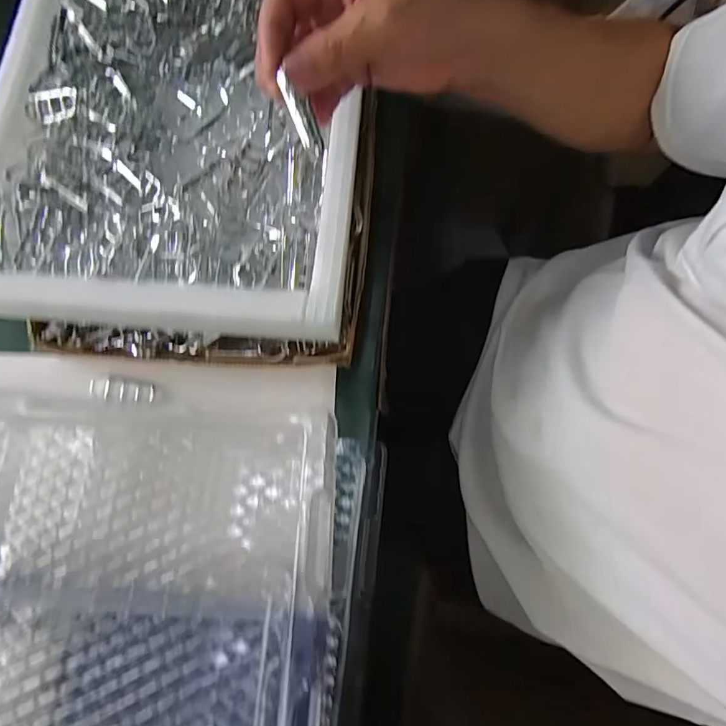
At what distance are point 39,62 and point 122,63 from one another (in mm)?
64

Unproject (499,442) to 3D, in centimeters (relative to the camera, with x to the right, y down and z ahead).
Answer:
(11.6, 6.7, 40.0)

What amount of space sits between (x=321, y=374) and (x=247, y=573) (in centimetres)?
13.4

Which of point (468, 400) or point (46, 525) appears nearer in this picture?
point (46, 525)

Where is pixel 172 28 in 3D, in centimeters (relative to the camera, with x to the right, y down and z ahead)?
(-15.4, -27.0, 36.0)

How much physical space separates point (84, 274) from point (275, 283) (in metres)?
0.133

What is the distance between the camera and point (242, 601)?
28.5 centimetres

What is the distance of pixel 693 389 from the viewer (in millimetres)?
264

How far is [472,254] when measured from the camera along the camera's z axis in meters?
0.645

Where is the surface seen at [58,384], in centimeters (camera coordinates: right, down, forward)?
(-24.6, 1.7, 37.3)

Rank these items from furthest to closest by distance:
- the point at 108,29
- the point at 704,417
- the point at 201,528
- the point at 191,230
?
the point at 108,29, the point at 191,230, the point at 201,528, the point at 704,417

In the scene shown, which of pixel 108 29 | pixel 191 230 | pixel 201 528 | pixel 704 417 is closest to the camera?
pixel 704 417

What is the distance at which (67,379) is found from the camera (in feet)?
1.226

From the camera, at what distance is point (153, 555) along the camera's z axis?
0.945 feet

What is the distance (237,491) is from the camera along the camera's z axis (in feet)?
0.978

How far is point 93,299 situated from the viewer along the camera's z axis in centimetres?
31.1

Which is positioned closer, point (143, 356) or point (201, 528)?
point (201, 528)

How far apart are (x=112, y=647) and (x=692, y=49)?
21.49 inches

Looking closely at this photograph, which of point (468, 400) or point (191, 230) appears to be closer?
point (191, 230)

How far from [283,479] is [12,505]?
0.570 feet

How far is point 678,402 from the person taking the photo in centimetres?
27.2

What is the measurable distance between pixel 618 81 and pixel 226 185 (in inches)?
12.51

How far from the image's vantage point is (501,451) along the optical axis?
39.5 centimetres
